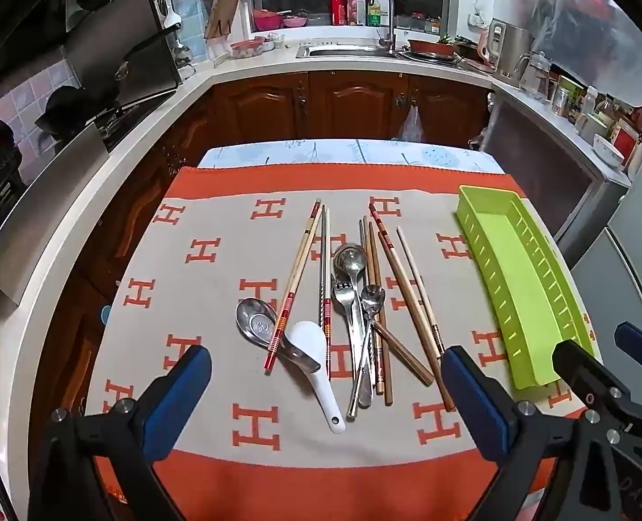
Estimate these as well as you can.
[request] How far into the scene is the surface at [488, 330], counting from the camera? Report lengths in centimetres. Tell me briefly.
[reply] The distance between the lens and the surface at [488, 330] is 27.3 centimetres.
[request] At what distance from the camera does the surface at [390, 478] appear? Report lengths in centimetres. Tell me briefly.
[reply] The distance from the camera to the surface at [390, 478] is 18.4 centimetres.
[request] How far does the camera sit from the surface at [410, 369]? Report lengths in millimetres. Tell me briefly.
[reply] From where the picture was taken, the surface at [410, 369] is about 254 millimetres away.
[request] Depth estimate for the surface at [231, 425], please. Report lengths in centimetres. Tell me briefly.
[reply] The range from the camera to the surface at [231, 425] is 22.2 centimetres.
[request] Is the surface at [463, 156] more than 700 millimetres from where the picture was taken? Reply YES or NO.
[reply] NO.
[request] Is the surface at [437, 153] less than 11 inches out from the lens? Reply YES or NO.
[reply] NO.
